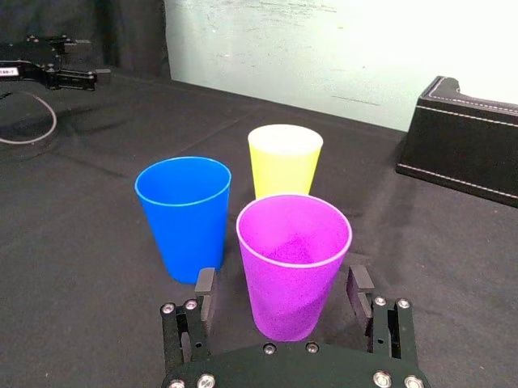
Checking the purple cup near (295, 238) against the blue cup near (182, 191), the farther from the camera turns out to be the blue cup.
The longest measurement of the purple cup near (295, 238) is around 89 mm.
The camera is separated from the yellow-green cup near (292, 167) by 251 mm.
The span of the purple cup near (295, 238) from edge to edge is 54 mm.
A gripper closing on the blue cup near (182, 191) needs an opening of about 54 mm.
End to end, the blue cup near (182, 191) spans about 89 mm.
